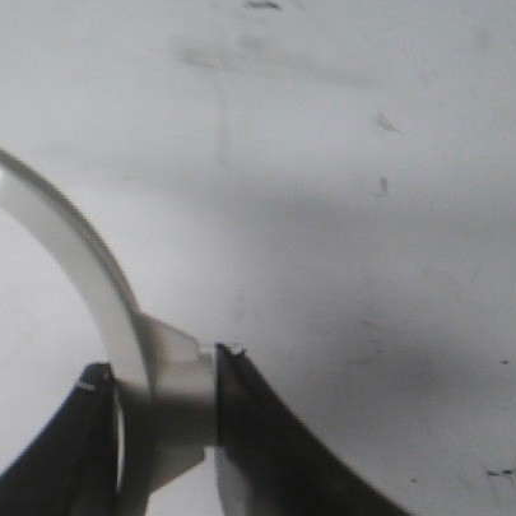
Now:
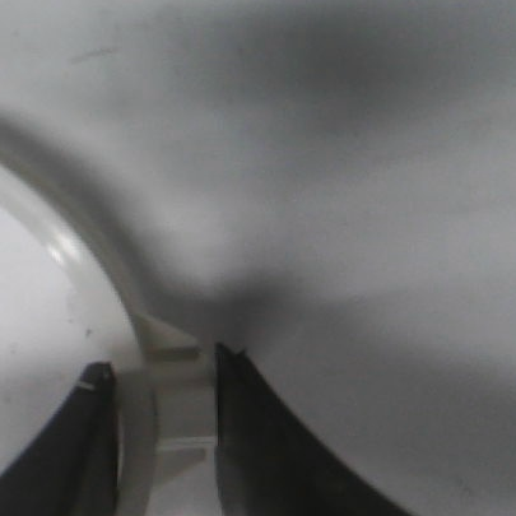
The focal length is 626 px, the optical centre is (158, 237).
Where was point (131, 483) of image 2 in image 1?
moved
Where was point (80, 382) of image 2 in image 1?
on the gripper
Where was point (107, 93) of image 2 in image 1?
out of view
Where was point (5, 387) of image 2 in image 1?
out of view
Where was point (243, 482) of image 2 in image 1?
on the gripper
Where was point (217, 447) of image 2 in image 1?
on the gripper
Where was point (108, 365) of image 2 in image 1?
on the gripper
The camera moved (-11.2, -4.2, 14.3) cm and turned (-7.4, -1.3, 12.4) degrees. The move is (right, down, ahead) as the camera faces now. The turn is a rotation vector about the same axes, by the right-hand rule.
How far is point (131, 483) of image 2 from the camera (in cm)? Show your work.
In image 1: it moved, so can't triangulate
Depth ~ 11.6 cm
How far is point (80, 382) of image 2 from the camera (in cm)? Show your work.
In image 1: it moves with the camera, so can't triangulate
Depth ~ 10.3 cm
